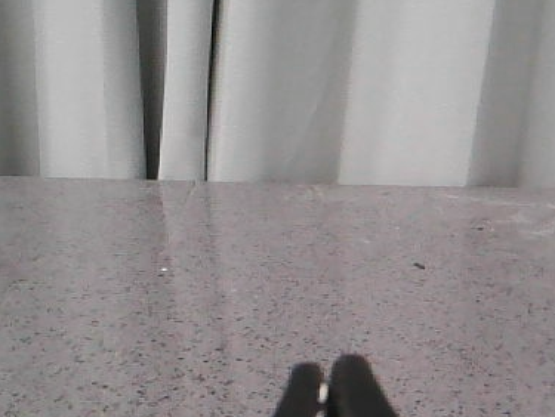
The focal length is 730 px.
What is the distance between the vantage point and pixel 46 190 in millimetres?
611

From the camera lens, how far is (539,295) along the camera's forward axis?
1.404 feet

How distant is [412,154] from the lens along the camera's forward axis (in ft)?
2.182

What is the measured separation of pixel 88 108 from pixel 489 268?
1.195ft

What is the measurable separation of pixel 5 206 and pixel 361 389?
52.0 centimetres

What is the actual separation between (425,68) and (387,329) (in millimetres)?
324

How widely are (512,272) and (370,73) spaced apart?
268mm

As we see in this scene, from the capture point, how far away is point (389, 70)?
25.68 inches

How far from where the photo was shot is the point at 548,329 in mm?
386

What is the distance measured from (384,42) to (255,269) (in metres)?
0.287

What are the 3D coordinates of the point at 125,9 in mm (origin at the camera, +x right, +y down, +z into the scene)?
(-124, -163, 610)

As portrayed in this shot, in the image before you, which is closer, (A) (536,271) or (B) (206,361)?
(B) (206,361)

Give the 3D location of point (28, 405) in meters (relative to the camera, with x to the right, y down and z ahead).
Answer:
(-0.104, 0.083, 0.313)

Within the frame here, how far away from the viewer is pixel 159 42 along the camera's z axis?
0.629 m

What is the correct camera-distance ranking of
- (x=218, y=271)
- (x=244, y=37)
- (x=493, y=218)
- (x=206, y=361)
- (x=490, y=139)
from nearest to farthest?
1. (x=206, y=361)
2. (x=218, y=271)
3. (x=493, y=218)
4. (x=244, y=37)
5. (x=490, y=139)

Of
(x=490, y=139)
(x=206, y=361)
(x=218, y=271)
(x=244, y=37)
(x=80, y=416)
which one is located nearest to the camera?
(x=80, y=416)

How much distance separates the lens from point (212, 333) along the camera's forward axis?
1.234 feet

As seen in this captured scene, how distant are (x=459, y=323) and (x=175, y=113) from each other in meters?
0.338

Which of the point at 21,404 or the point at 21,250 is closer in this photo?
the point at 21,404

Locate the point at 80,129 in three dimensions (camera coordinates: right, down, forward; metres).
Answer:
(-0.169, -0.068, 0.645)

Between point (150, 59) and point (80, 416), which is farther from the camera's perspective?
point (150, 59)

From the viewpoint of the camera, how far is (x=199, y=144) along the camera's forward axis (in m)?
0.646

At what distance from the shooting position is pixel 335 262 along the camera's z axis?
47.2 centimetres
